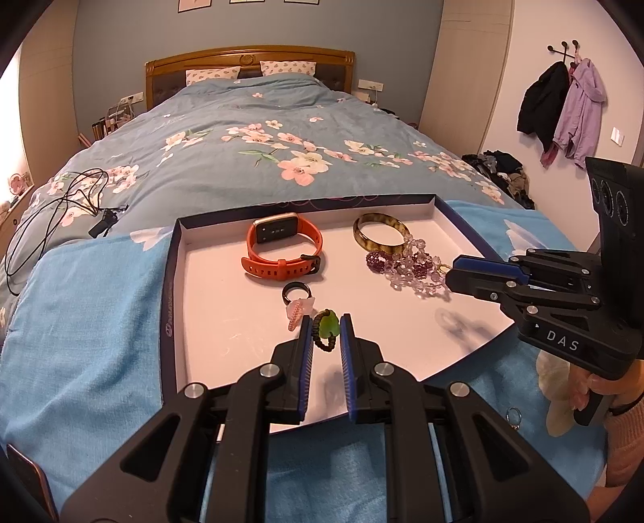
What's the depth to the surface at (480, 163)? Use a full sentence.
The surface at (480, 163) is at a depth of 138 centimeters.

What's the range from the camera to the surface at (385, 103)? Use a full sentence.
The surface at (385, 103) has a depth from the camera of 205 centimeters.

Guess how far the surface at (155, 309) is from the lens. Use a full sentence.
The z-distance from the camera to the surface at (155, 309) is 16 centimeters.

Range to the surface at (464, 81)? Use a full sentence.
The distance from the camera to the surface at (464, 81) is 149 centimeters.

